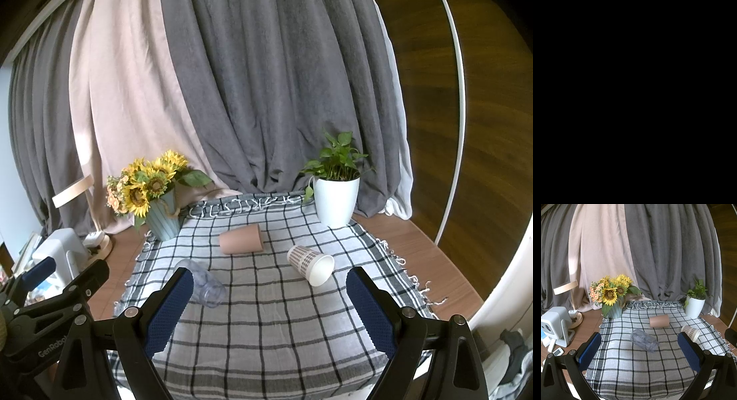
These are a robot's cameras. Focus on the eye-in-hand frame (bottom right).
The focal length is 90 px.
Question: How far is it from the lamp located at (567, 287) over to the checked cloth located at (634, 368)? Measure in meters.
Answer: 0.537 meters

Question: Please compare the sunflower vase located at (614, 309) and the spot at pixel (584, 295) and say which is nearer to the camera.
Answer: the sunflower vase located at (614, 309)

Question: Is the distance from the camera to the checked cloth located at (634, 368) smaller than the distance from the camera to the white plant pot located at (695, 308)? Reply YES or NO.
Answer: YES

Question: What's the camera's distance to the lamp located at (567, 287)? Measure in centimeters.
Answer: 40.9 centimeters

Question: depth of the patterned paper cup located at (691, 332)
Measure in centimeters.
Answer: 39.0 centimeters

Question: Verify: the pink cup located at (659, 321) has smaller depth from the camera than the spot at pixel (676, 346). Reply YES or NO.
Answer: NO

